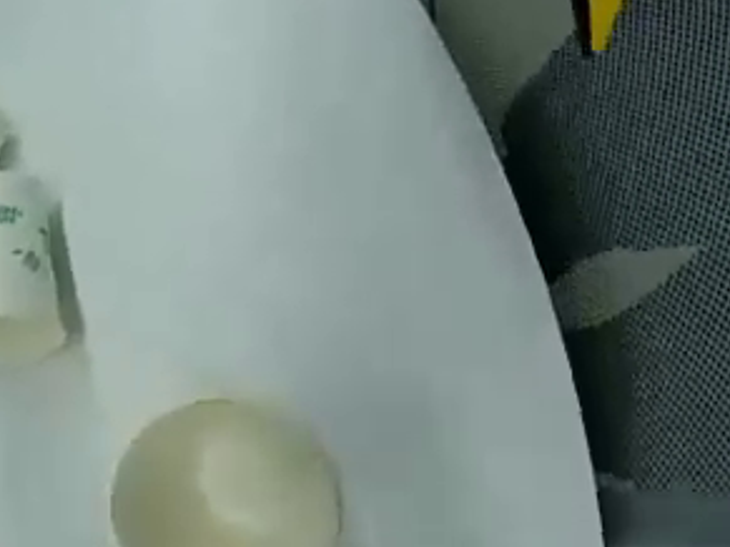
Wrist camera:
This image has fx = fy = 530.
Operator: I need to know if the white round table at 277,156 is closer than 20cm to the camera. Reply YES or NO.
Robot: NO
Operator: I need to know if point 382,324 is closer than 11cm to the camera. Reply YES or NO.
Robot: NO
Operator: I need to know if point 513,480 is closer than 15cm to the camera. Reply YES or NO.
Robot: NO
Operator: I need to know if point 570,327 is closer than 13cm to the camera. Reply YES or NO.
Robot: NO
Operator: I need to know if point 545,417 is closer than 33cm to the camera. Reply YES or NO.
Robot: YES
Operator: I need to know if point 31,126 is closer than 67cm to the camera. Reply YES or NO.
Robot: YES
